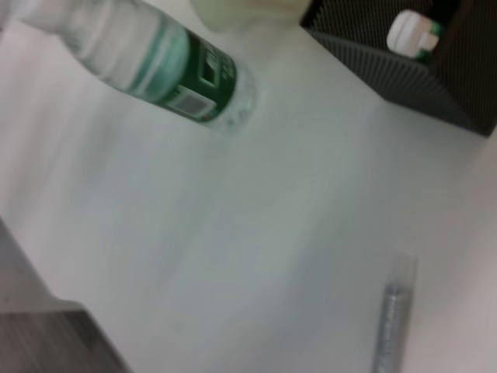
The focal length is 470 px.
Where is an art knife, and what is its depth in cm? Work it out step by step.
Location: (390, 318)
Opposite edges: (381, 312), (409, 317)
Apparent size = √((409 − 381)² + (317 − 312)²) = 28 px
Physical size ≈ 1.6 cm
Distance from the camera = focal length × physical size / apparent size = 470 × 1.6 / 28 = 26.9 cm
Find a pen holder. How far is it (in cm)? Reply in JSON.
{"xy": [443, 78], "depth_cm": 20.3}
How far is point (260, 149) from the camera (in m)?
0.369
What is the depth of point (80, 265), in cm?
47.3
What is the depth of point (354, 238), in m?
0.306
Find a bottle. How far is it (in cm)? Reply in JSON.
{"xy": [159, 58], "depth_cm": 30.4}
